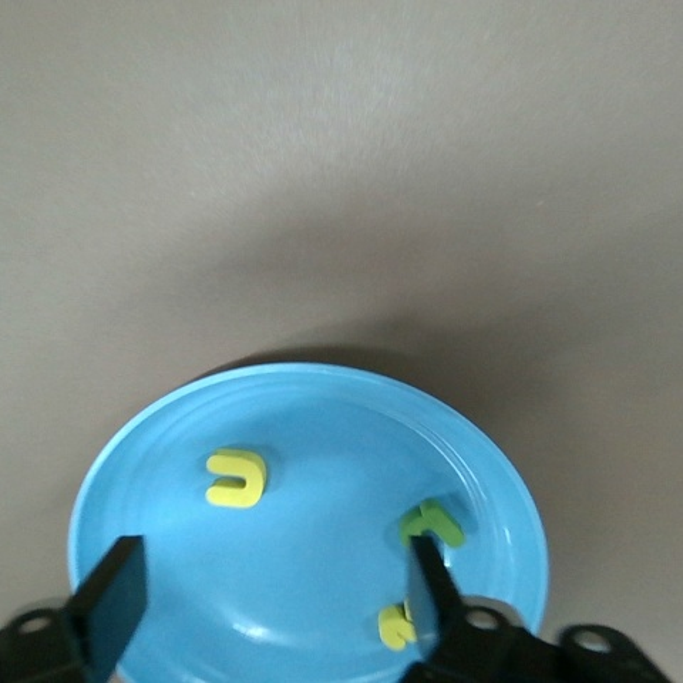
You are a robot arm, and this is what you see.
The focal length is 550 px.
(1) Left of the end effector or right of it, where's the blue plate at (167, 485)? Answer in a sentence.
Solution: For the blue plate at (167, 485), it's left.
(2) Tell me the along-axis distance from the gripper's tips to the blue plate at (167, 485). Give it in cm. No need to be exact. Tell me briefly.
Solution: Roughly 7 cm.
